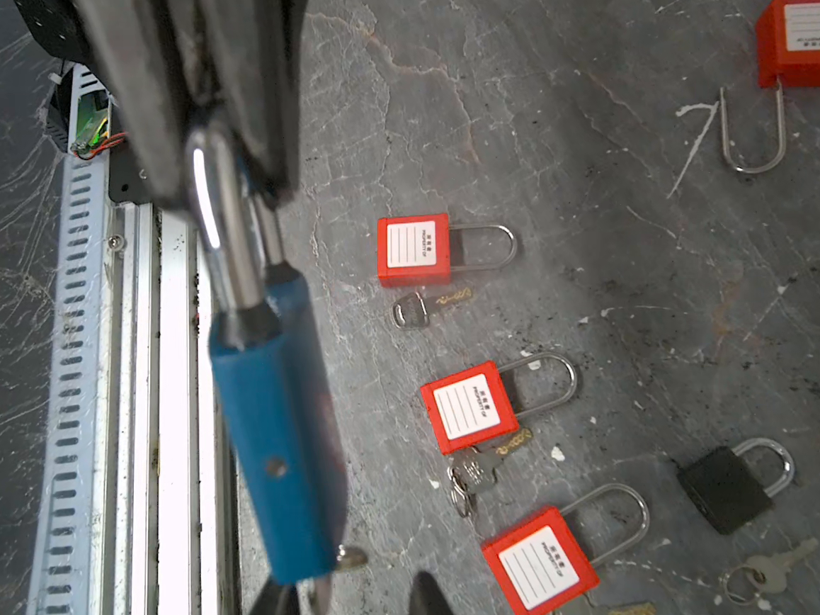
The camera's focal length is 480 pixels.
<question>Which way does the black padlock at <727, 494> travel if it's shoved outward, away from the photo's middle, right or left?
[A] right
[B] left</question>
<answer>A</answer>
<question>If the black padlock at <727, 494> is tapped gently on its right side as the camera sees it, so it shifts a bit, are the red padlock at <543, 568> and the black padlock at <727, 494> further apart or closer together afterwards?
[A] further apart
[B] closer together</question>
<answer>B</answer>
